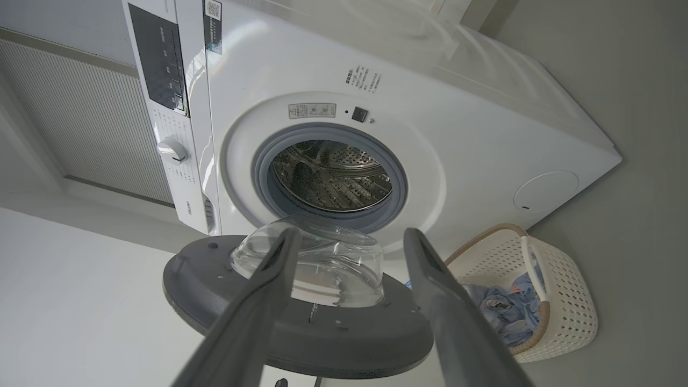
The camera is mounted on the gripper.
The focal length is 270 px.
Tell me which of the knob located at (172, 150) and pixel (80, 79) is more distant from the lens. Answer: pixel (80, 79)
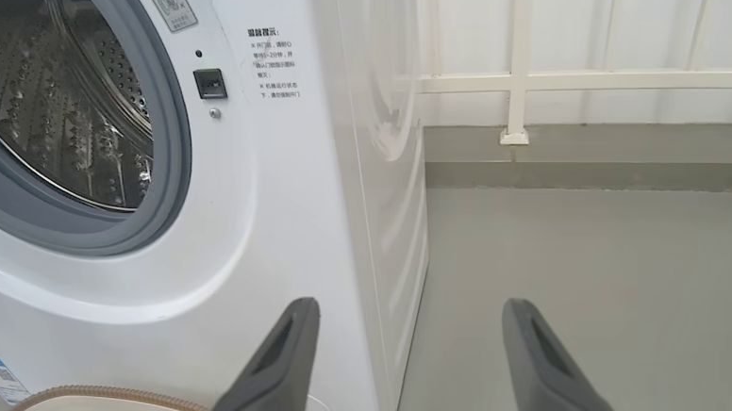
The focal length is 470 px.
Tell me which of pixel (54, 55) and pixel (443, 106) is more distant from the lens. Answer: pixel (443, 106)
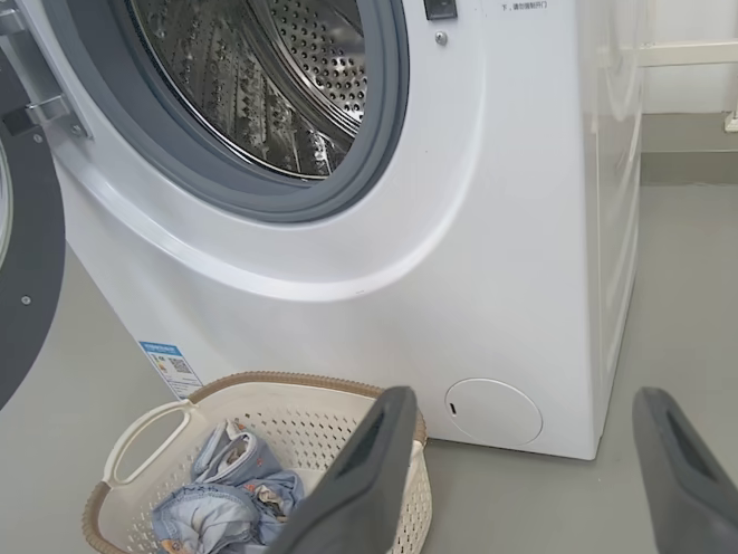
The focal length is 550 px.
Tell me which of pixel (428, 40) and pixel (606, 375) is more distant from the lens. Answer: pixel (606, 375)
